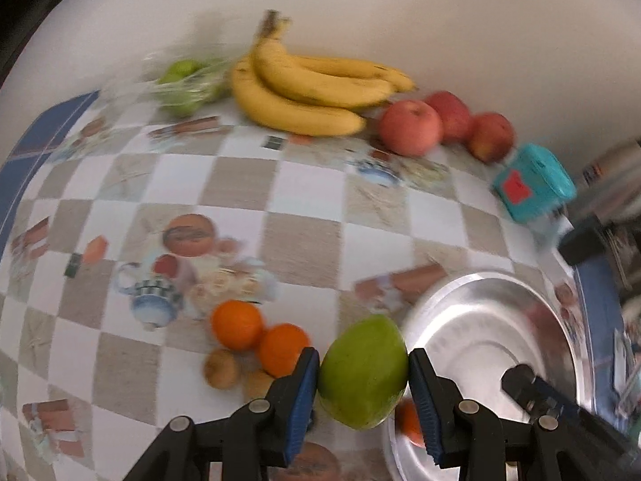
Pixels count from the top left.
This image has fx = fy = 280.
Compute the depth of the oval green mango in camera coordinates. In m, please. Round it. 0.10
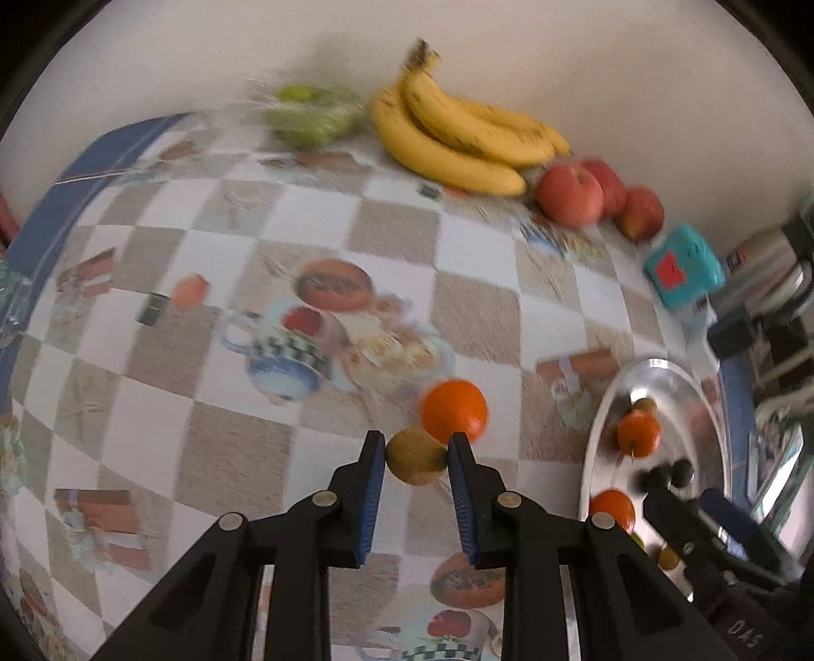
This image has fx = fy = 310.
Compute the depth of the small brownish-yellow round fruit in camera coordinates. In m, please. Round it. 0.12
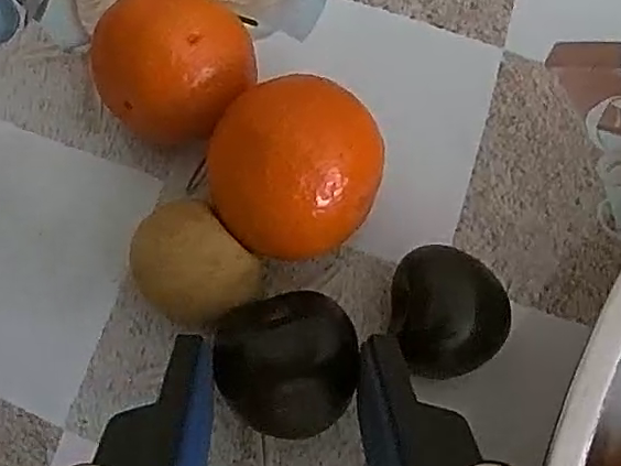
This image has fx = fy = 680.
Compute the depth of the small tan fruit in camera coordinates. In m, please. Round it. 0.13
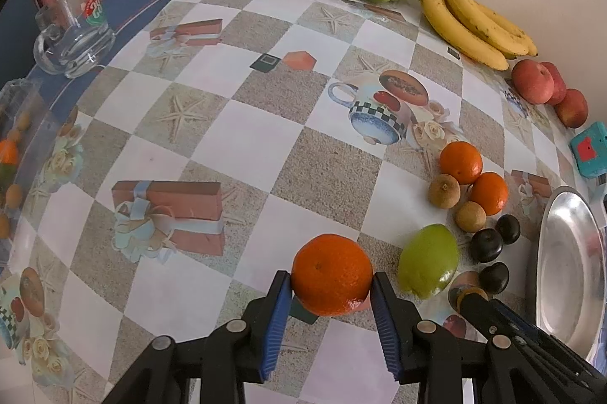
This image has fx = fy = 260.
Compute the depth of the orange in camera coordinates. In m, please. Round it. 0.11
